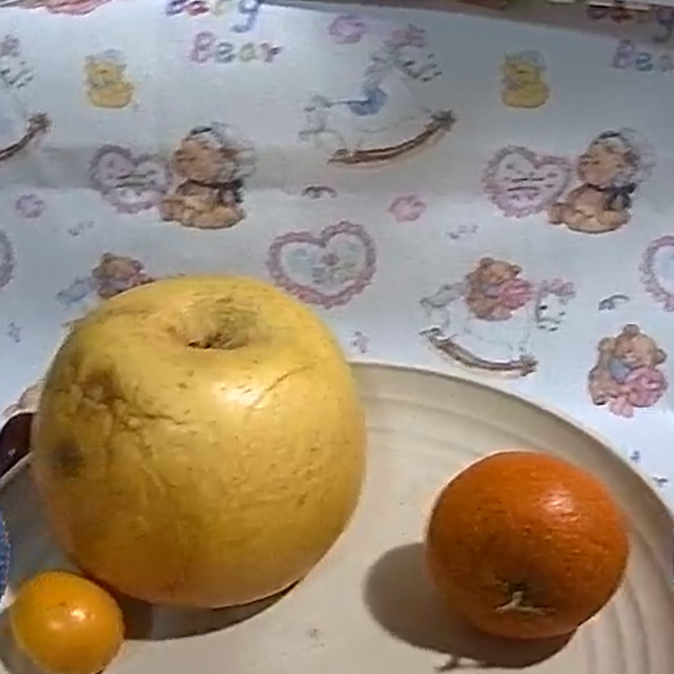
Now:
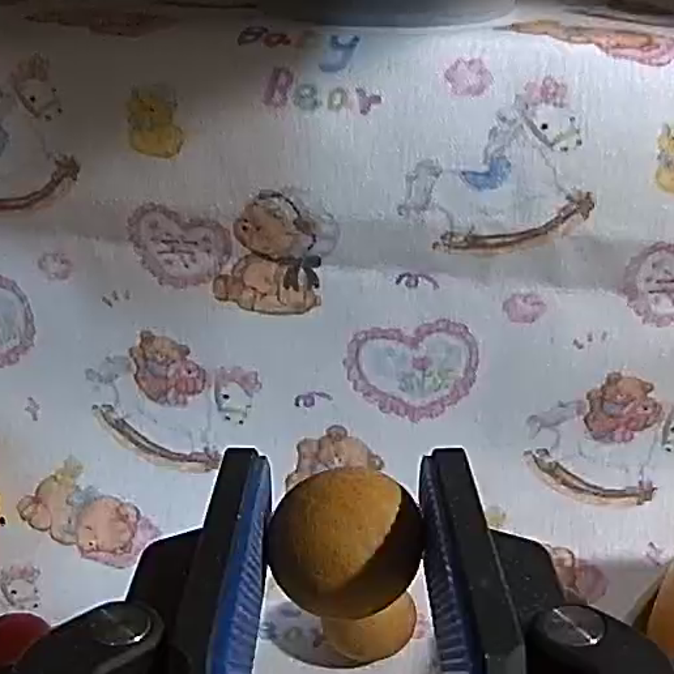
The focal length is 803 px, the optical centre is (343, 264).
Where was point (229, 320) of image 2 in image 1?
out of view
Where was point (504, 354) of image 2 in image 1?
[26, 243]
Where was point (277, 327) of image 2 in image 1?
out of view
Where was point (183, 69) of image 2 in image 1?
out of view
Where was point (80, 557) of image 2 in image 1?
out of view
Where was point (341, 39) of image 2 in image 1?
out of view
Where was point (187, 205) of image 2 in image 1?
out of view
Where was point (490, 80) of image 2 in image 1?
out of view
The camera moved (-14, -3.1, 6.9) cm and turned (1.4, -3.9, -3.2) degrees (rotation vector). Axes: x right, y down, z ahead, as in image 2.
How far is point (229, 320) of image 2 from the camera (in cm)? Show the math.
In image 1: out of view, so can't triangulate
Estimated depth ~ 22.2 cm
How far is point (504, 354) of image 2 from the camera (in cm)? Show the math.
In image 1: (26, 243)
Lens distortion: too large to triangulate
Estimated depth ~ 21.5 cm
